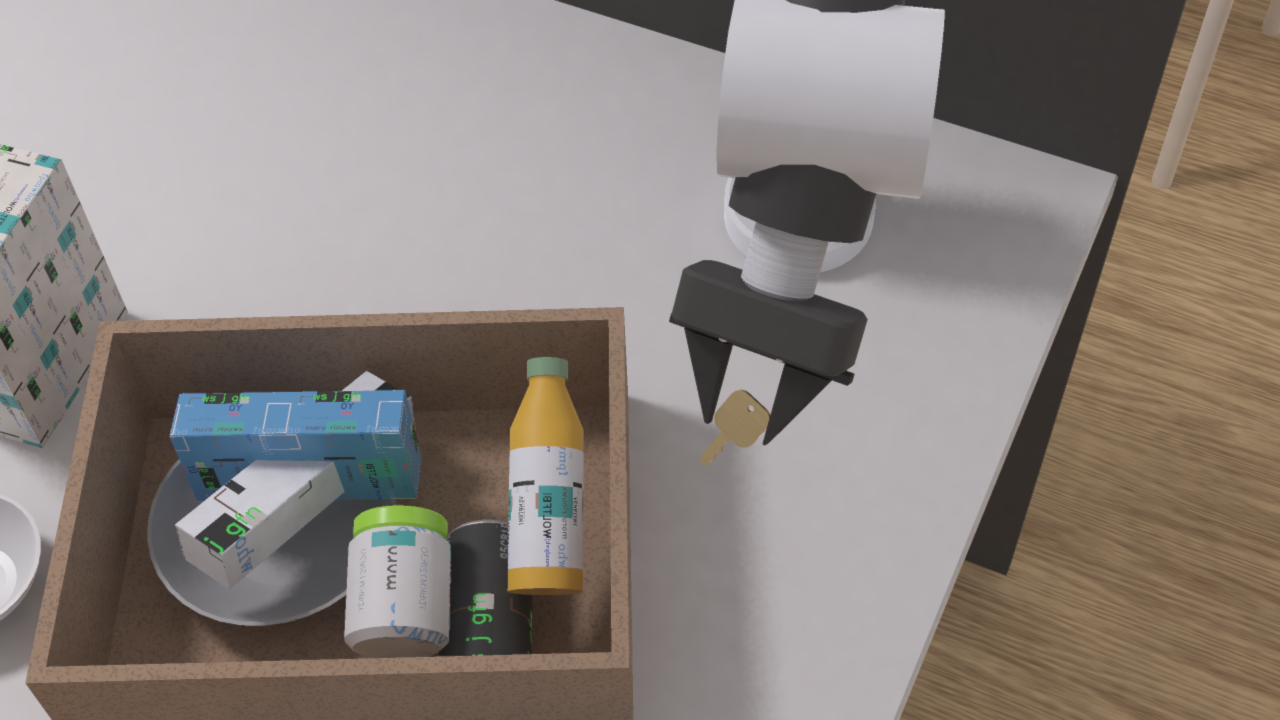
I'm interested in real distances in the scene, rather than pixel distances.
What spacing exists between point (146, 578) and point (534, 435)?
1.104 ft

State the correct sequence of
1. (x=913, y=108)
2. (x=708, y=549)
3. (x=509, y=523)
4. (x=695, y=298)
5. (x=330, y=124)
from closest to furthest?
(x=913, y=108)
(x=695, y=298)
(x=509, y=523)
(x=708, y=549)
(x=330, y=124)

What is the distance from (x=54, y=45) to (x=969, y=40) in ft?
2.85

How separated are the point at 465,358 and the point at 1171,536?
1163 millimetres

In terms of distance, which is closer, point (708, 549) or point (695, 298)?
point (695, 298)

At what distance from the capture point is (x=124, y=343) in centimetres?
132.1

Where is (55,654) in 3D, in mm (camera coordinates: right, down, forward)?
(-396, 199, 1168)

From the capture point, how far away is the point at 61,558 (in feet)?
3.93

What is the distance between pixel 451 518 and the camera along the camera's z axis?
52.92 inches

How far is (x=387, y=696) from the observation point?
1168 millimetres

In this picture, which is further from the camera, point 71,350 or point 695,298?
point 71,350

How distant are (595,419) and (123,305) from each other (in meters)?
0.42

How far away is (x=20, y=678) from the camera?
1276 mm

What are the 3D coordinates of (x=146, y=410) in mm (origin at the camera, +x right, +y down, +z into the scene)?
(-398, 41, 1392)

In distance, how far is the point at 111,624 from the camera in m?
1.29

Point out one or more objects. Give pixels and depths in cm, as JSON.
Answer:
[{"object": "box", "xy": [300, 433], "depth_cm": 124.0}, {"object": "jar", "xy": [398, 583], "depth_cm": 118.7}]

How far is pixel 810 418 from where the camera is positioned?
1395mm

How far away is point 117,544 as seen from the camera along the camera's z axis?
4.291ft
